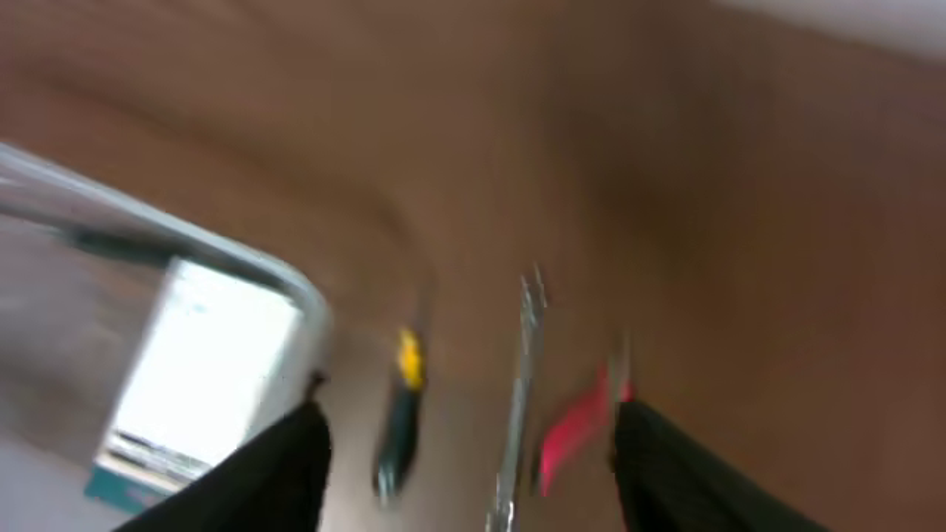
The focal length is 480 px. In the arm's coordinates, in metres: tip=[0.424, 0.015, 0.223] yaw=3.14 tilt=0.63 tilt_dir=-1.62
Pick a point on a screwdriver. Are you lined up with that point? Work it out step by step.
Screwdriver: pixel (402, 421)
Going straight down, the gripper lands at: (459, 383)
Offset right in the picture ≈ -0.037 m
Offset up in the picture ≈ -0.024 m
Picture right, in the arm's axes = (cos(yaw), sin(yaw)) = (cos(3.14), sin(3.14)) = (-1.000, 0.002)
Picture up, in the arm's axes = (-sin(yaw), cos(yaw)) = (-0.002, -1.000)
Move = offset right * picture right + offset up * picture up = -0.037 * (-1.000, 0.002) + (-0.024) * (-0.002, -1.000) = (0.037, 0.024) m
Goal = tip + move = (0.424, 0.015) + (0.037, 0.024) = (0.461, 0.039) m
Length of the move = sqrt(0.037^2 + 0.024^2) = 0.044 m
Lined up (within 0.02 m)? 0.044 >= 0.02, so no
